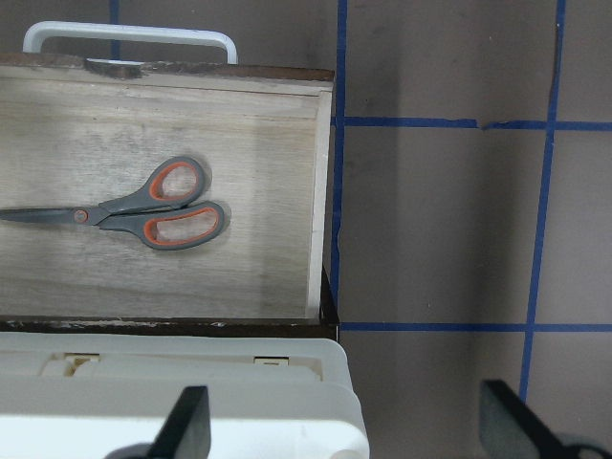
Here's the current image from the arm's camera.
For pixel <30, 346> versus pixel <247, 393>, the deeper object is pixel <30, 346>.
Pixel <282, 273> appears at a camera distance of 393mm.
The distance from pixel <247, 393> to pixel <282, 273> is 156mm.
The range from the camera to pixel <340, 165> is 501mm.
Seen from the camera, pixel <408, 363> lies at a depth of 542mm.
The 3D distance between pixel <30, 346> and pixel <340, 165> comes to 340mm.
